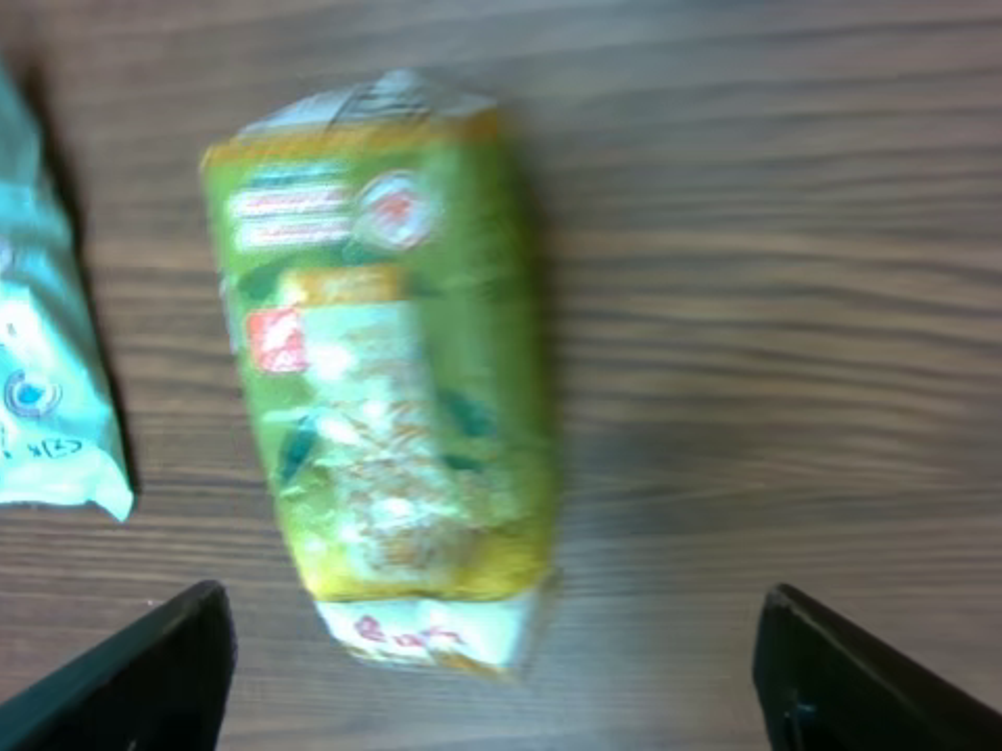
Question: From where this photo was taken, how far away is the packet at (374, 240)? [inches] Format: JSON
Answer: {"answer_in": 5.2}

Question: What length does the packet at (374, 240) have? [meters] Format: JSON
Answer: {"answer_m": 0.134}

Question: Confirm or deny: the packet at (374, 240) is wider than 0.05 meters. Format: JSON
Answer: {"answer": true}

